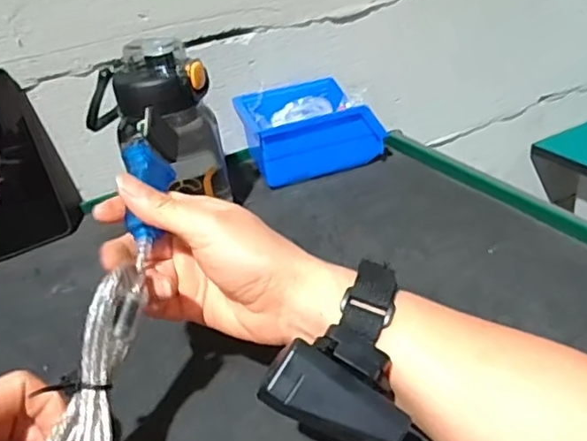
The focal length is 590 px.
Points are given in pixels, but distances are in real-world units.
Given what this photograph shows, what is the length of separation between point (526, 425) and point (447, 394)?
39 millimetres

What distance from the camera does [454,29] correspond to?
768 millimetres

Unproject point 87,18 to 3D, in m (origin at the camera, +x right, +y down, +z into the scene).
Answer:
(-0.188, -0.186, 0.560)

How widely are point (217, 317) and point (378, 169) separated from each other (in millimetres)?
325

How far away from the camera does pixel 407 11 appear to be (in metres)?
0.72

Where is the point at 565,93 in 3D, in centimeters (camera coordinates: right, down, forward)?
(43.2, -20.2, 92.9)

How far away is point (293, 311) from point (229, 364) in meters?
0.10

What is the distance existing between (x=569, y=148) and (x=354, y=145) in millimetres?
474

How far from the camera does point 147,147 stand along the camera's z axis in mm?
374

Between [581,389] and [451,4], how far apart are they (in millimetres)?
598

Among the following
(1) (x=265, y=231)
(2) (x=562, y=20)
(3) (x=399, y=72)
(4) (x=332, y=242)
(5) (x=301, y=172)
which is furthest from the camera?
(2) (x=562, y=20)

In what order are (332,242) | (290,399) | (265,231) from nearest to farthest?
(290,399), (265,231), (332,242)

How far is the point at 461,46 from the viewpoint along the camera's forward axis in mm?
783

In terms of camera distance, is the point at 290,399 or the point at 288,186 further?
the point at 288,186

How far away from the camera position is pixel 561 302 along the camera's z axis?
41.4cm

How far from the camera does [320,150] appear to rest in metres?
0.61

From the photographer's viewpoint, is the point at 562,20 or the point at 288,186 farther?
the point at 562,20

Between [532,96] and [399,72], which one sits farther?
[532,96]

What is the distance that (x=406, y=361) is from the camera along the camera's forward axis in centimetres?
29.9

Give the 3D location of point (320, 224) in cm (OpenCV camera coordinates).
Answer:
(2.6, 0.3, 55.7)

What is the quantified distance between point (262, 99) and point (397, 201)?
199 mm

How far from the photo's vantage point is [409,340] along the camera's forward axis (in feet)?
0.99

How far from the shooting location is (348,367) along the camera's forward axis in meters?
0.29
